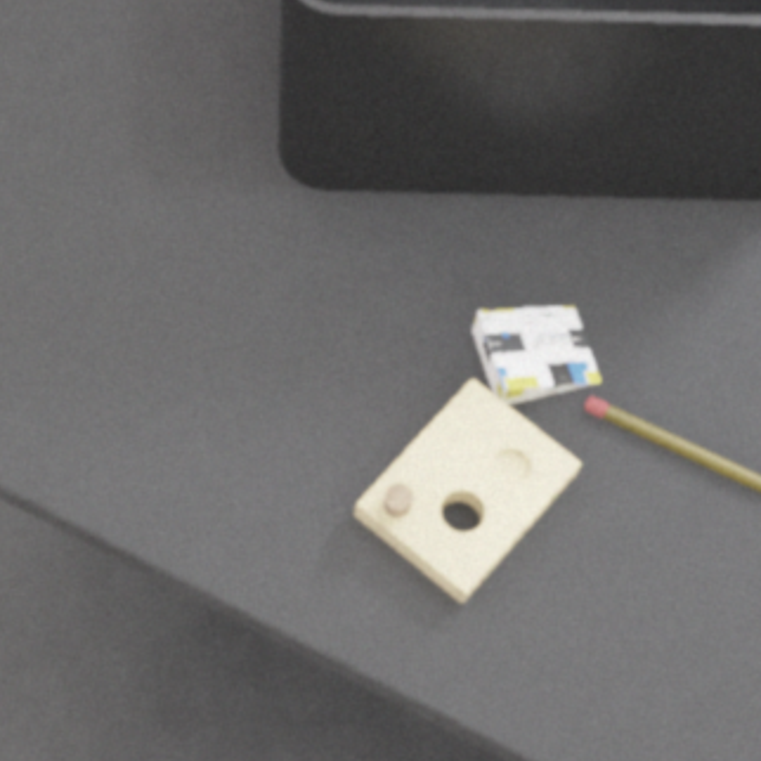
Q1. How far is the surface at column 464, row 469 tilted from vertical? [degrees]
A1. 90 degrees.

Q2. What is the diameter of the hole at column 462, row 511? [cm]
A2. 2.9 centimeters.

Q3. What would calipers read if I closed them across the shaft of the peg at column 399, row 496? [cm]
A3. 1.8 centimeters.

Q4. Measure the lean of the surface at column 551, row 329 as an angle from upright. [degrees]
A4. 69 degrees.

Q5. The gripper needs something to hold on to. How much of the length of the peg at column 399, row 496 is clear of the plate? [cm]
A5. 1.5 centimeters.

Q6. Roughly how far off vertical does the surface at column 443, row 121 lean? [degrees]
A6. 0 degrees.

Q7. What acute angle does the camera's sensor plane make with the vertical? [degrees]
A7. 65 degrees.

